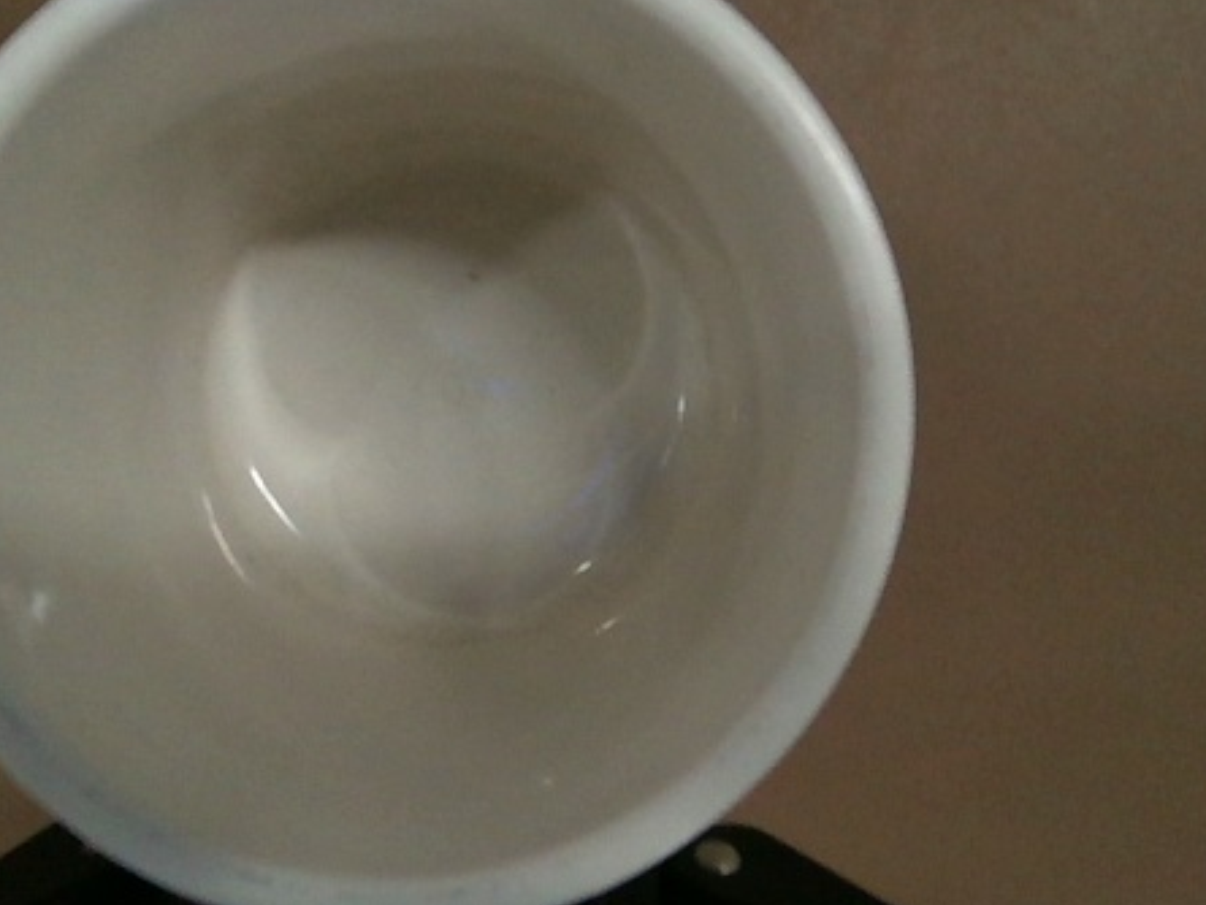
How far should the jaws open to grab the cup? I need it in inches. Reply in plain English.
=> In reality, the cup is 3.7 in wide.
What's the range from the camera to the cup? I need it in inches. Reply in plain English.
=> The camera sees the cup at a depth of 6.7 in.
